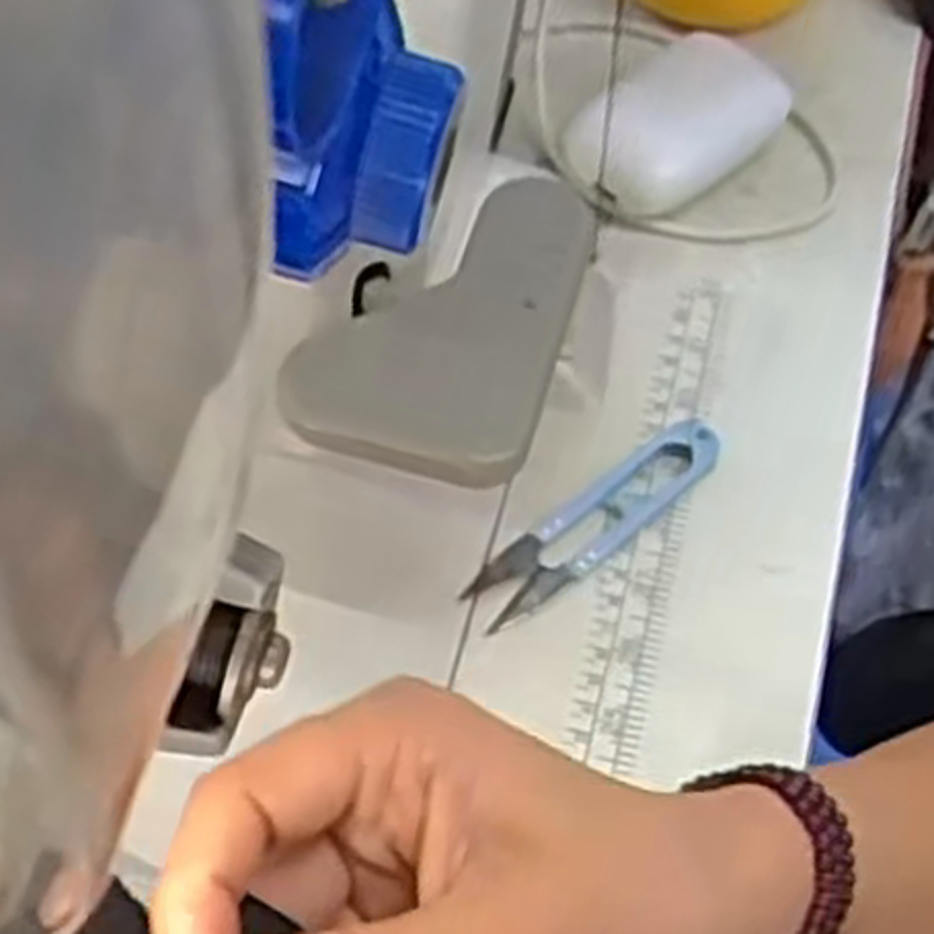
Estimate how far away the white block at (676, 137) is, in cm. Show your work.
Edges: (589, 189), (752, 54)
Real span ≈ 8.0 cm
Apparent span = √((752 - 589)² + (189 - 54)²) = 212 px
Focal length ≈ 1510 px
Distance = focal length × real span / apparent span = 1510 × 8.0 / 212 = 57.0 cm
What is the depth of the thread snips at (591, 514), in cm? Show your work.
Edges: (470, 601), (706, 424)
Real span ≈ 9.7 cm
Apparent span = √((706 - 470)² + (601 - 424)²) = 295 px
Distance = focal length × real span / apparent span = 1510 × 9.7 / 295 = 49.7 cm
